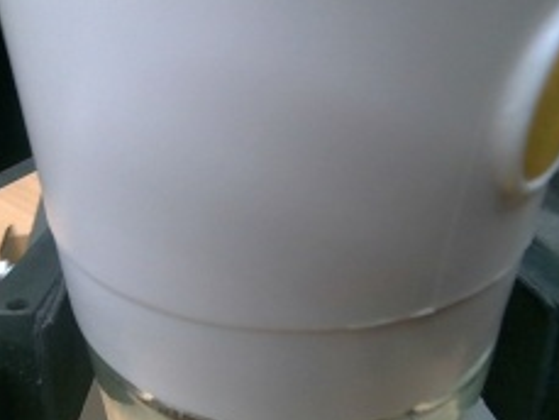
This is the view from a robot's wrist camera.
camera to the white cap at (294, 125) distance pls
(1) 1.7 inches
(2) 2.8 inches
(1) 1.7 inches
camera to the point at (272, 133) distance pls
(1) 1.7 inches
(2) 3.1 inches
(1) 1.7 inches
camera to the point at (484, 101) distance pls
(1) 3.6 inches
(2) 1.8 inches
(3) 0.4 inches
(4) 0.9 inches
(2) 1.8 inches
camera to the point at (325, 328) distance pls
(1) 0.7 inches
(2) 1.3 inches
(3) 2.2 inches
(3) 2.2 inches
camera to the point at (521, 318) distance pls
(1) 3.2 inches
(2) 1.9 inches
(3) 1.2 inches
(1) 3.2 inches
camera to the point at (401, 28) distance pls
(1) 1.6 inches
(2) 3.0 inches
(1) 1.6 inches
